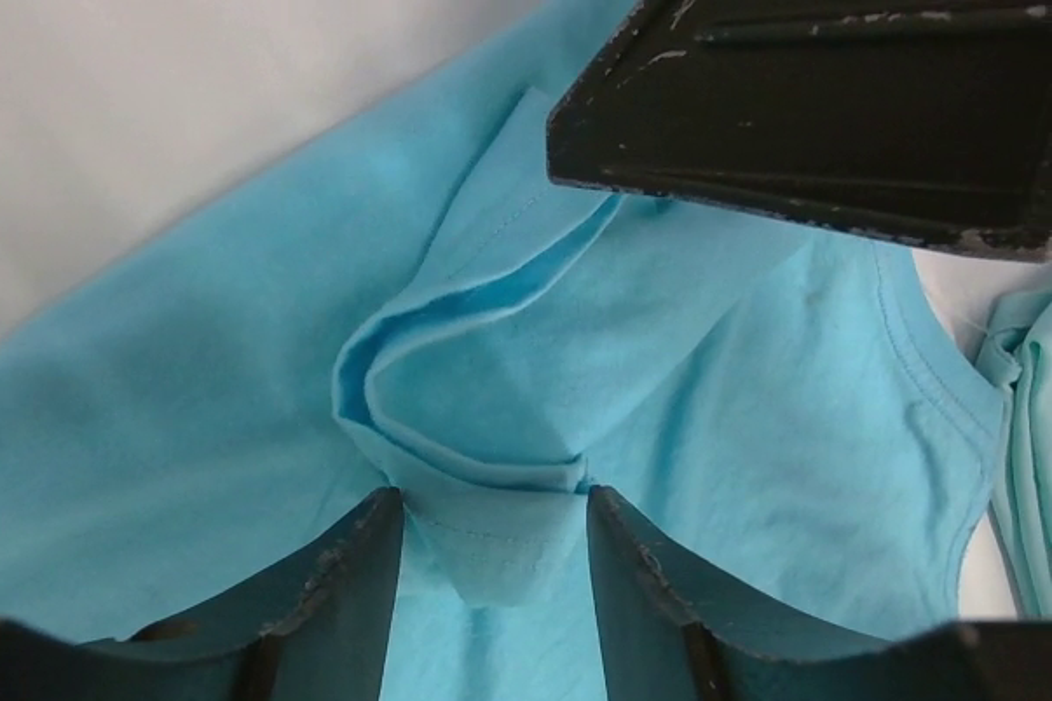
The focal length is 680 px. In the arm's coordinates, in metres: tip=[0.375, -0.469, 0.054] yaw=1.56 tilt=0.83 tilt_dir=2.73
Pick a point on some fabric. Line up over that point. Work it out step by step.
Fabric: at (1019, 332)
Spot straight below the gripper: (460, 481)
Offset right in the image ≈ 0.234 m
Offset up in the image ≈ 0.033 m
Image right, in the arm's axes = (cos(yaw), sin(yaw)) = (cos(1.56), sin(1.56)) = (0.011, 1.000)
Image up, in the arm's axes = (-sin(yaw), cos(yaw)) = (-1.000, 0.011)
Move = offset right × image right + offset up × image up = 0.234 × (0.011, 1.000) + 0.033 × (-1.000, 0.011) = (-0.030, 0.234) m
New position = tip + move = (0.375, -0.469) + (-0.030, 0.234) = (0.345, -0.235) m
Length of the move = √((-0.030)² + 0.234²) = 0.236 m
Lined up before the move (within 0.02 m)? 0.236 ≥ 0.02, so no
